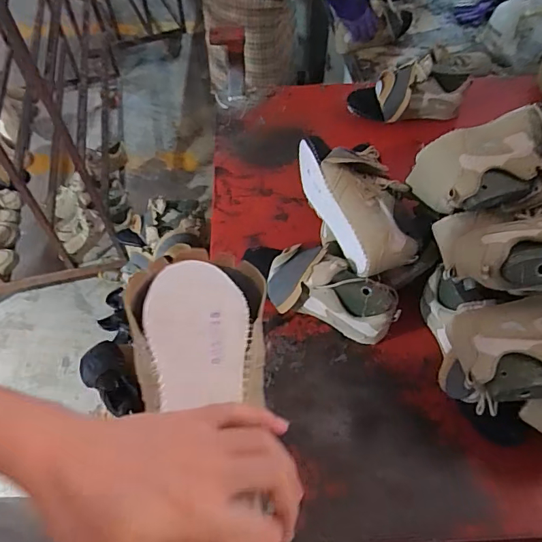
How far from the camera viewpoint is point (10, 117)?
193.3cm

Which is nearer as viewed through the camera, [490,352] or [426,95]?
[490,352]

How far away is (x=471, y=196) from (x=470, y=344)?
0.192 metres

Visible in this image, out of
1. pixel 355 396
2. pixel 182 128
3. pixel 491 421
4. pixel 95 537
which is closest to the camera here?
pixel 95 537

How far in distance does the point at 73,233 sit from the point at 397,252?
1280mm

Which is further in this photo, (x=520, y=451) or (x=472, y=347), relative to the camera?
(x=520, y=451)

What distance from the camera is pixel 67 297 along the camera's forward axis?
1680 millimetres

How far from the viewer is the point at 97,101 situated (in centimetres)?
240.1

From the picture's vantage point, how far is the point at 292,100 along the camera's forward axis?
1121 millimetres

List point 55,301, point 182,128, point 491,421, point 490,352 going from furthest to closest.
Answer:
point 182,128 > point 55,301 > point 491,421 > point 490,352

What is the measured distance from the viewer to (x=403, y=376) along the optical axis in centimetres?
71.5

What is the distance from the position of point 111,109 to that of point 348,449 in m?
2.080

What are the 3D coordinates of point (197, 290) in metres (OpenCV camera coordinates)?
(-0.065, 0.017, 0.405)

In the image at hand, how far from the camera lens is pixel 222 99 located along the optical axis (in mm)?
1121

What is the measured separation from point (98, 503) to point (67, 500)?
1.7cm

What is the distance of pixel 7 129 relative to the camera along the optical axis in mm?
1919

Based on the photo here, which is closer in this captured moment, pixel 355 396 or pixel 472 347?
pixel 472 347

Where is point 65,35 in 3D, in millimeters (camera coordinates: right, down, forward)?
(-914, -1048, 2043)

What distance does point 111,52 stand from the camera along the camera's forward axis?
226.9cm

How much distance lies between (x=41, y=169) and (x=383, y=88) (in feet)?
5.424

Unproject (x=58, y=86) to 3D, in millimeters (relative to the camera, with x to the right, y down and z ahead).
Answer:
(-1009, -879, 2182)

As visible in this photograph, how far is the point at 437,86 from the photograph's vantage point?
3.281 feet

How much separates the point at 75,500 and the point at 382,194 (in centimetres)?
58.8
